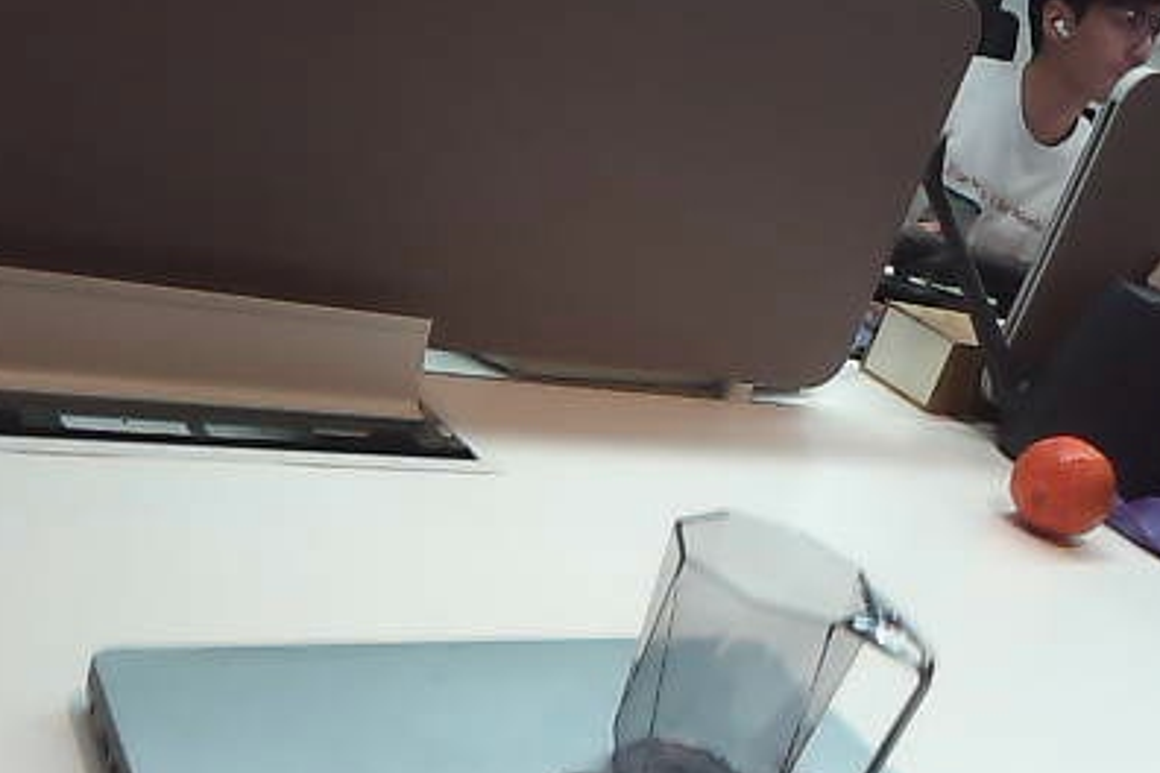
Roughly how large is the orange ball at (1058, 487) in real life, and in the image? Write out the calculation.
True size ≈ 7.3 cm
Edges: (1012, 487), (1114, 487)
Apparent size = 1114 - 1012 = 102 px
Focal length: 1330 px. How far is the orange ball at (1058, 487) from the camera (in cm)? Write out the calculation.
Depth = focal length × true size / apparent size = 1330 × 7.3 / 102 = 95.2 cm
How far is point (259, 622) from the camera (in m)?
0.58
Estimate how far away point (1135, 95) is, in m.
1.14
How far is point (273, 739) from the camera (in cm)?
47.4
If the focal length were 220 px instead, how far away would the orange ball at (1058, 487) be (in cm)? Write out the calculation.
Depth = focal length × true size / apparent size = 220 × 7.3 / 102 = 15.7 cm
